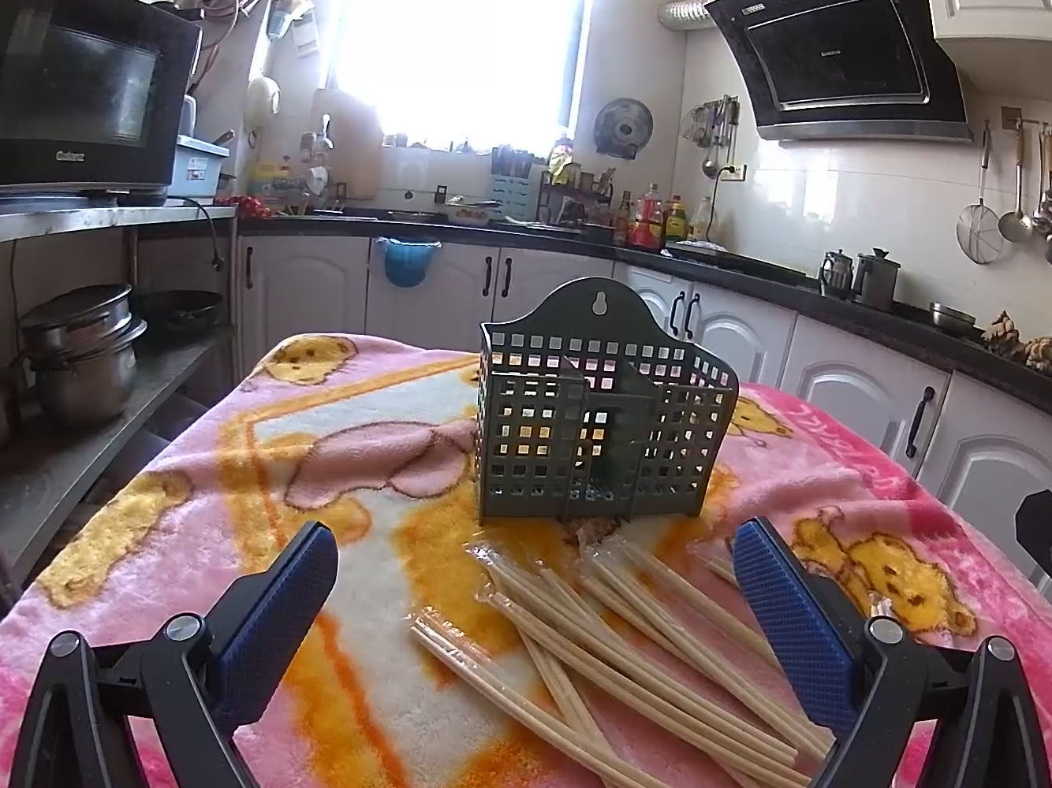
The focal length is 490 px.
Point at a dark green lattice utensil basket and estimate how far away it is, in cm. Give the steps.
Pixel: (599, 430)
Edges: (604, 519), (610, 279)
Apparent size = √((610 - 604)² + (519 - 279)²) = 240 px
True size ≈ 17.8 cm
Depth = focal length · true size / apparent size = 490 · 17.8 / 240 = 36.3 cm
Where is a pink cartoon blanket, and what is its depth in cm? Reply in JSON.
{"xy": [157, 548], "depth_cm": 22.9}
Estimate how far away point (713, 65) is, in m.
1.787
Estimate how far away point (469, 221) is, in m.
1.773
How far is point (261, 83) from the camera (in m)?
1.299
